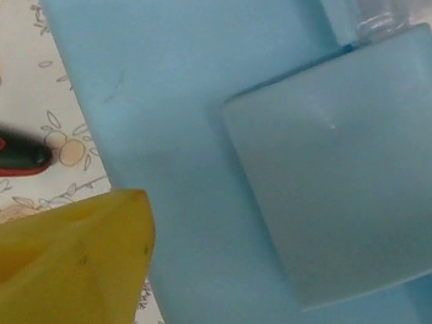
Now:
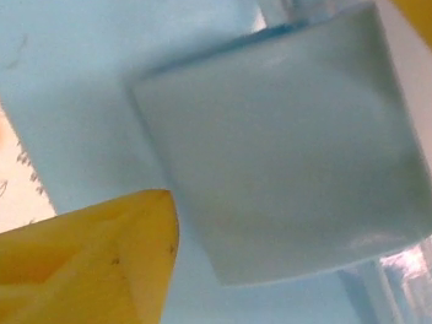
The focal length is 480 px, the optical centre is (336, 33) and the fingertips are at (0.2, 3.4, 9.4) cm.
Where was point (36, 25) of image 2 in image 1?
[131, 62]
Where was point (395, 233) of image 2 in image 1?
out of view
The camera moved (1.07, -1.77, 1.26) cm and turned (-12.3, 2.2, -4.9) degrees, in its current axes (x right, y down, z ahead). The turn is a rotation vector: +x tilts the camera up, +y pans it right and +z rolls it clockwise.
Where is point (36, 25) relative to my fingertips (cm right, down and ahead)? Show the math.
In image 1: (131, 62)
Lens distortion: small
With the camera's turn undone = (131, 62) rotated by (12.3, -2.2, 4.9) degrees = (108, -61)
Disparity in y = -61 - 25 = -86 px
Pixels from centre = -61 - 33 = -94 px
Depth = (focal length · move down - pixels from centre · move ahead) / disparity = (480 · (-1.77) - (-94) · 1.26) / (-86) = (-849.6 - (-118.44)) / (-86) = -731.16 / (-86) = 8.5 cm
Right of the camera = (x - centre x) · depth / focal length = (36 - 336) · 8.5 / 480 = -5.3 cm
Down from the camera = (y - centre y) · depth / focal length = (25 - 33) · 8.5 / 480 = -0.1 cm
From the fingertips = (right, down, depth) - fingertips = (-5.3, -0.1, 8.5) - (0.2, 3.4, 9.4) = (-5.5, -3.5, -0.9) cm
Between the fingers? no
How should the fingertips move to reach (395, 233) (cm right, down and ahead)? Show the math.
In image 1: out of view, so can't triangulate
Depth ≈ 9.3 cm
Right of the camera = (x - centre x) · depth / focal length = (395 - 336) · 9.3 / 480 = 1.1 cm
Down from the camera = (y - centre y) · depth / focal length = (233 - 33) · 9.3 / 480 = 3.9 cm
From the fingertips = (right, down, depth) - fingertips = (1.1, 3.9, 9.3) - (0.2, 3.4, 9.4) = (0.9, 0.5, -0.1) cm
Between the fingers? yes
